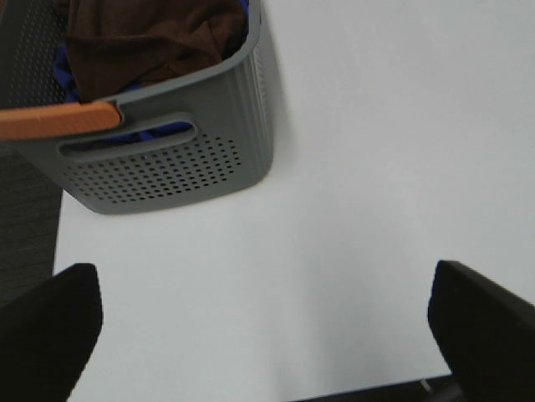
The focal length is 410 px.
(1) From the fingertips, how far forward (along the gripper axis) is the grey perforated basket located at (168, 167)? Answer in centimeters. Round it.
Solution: 28 centimeters
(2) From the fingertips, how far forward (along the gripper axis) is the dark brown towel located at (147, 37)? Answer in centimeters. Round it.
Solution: 37 centimeters
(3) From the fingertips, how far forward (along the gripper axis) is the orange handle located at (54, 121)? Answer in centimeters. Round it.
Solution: 21 centimeters
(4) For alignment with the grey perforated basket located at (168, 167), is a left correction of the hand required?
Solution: yes
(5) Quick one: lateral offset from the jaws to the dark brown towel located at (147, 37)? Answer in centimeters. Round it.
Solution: 12 centimeters to the left
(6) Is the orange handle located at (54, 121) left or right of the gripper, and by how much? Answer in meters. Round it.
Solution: 0.16 meters to the left
